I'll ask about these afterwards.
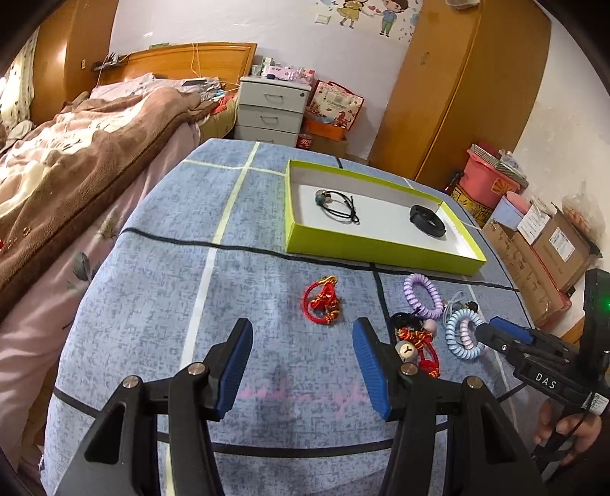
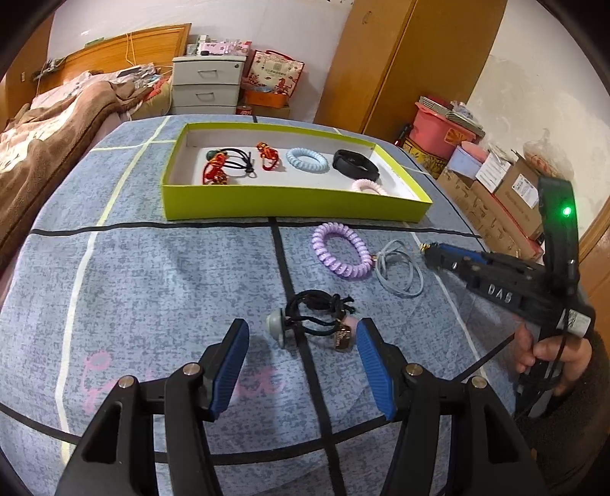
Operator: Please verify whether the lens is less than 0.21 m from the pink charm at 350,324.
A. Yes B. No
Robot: A.
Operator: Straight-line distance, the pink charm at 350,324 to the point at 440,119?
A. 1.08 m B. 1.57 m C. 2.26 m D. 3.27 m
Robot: A.
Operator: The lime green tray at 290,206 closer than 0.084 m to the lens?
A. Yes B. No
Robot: B.
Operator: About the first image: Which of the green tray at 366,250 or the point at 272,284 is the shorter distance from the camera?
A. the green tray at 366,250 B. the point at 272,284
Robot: B.
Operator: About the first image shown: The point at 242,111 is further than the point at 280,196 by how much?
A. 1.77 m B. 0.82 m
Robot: B.
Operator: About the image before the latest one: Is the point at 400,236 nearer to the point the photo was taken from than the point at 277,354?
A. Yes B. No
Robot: B.
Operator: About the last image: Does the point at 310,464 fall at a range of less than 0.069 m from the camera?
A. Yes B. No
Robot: B.
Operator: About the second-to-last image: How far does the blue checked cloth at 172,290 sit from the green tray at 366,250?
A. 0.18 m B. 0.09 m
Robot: A.
